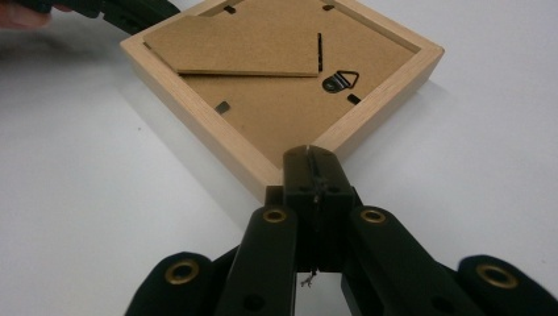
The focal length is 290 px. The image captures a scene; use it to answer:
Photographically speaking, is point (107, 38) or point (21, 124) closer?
point (21, 124)

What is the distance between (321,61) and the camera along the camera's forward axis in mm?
146

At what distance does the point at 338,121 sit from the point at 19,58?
0.695ft

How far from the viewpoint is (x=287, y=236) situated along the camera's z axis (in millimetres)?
60

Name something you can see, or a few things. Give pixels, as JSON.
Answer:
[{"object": "metal hanger", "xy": [340, 82]}]

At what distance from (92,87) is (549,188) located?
0.841 ft

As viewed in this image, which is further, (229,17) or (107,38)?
(107,38)

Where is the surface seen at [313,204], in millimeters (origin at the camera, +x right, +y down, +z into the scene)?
(9, 12, 71)

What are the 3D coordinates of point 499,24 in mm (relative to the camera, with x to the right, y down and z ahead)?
(162, -98, 208)

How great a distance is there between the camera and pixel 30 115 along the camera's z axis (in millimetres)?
163

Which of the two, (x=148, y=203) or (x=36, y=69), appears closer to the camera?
(x=148, y=203)

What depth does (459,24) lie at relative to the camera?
208mm

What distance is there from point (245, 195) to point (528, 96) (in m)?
0.179

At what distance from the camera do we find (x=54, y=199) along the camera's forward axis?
5.36 inches

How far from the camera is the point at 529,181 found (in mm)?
142

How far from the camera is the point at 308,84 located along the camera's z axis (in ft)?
0.457

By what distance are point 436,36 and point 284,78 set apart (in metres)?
0.132

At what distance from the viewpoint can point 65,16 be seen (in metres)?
0.210
